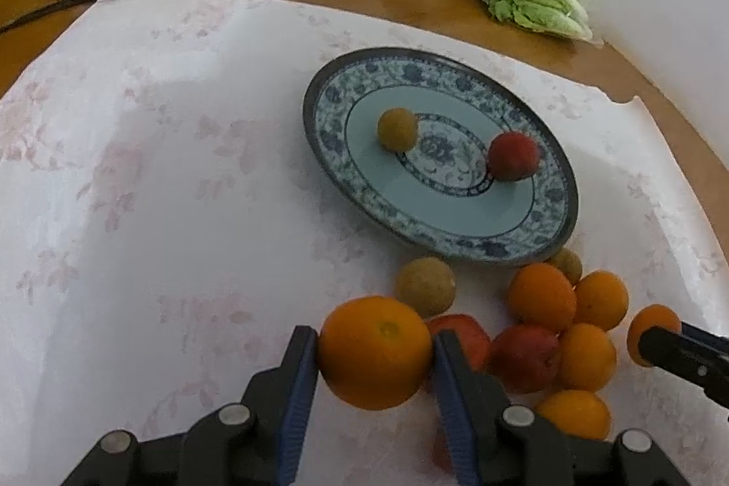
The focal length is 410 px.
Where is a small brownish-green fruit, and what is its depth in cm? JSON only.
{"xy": [396, 126], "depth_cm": 21.0}
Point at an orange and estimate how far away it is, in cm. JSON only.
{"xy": [375, 345], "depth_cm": 10.8}
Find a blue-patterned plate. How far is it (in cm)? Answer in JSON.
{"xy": [433, 194], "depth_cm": 21.5}
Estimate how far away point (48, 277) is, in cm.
13.4
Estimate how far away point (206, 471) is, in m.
0.060
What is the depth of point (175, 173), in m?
0.182
